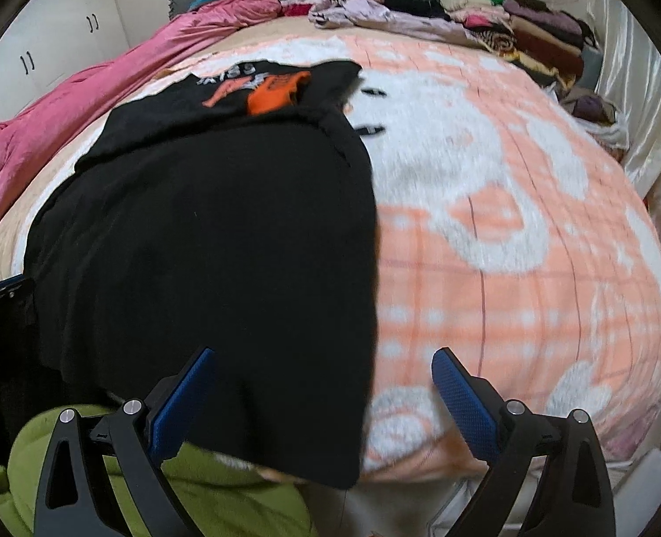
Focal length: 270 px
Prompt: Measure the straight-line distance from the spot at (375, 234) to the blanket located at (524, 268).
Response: 10.4 cm

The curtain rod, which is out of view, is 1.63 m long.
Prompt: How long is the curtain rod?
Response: The curtain rod is 1.63 m long.

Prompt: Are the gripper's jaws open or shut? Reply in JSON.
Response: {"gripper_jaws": "open"}

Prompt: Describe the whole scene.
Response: A black garment with an orange patch near its top is spread over a peach checked blanket with white fluffy designs. Pink fabric lies at the upper left near white cabinets, and piles of folded cloth sit at the upper right. Two black gripper fingers with blue pads reach in from the bottom, near some green fabric.

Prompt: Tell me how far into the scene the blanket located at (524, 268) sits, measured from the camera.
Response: 14.4 cm

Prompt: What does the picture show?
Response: A black garment lies on a peach and white patterned blanket, with two gripper fingers with blue pads in the foreground.

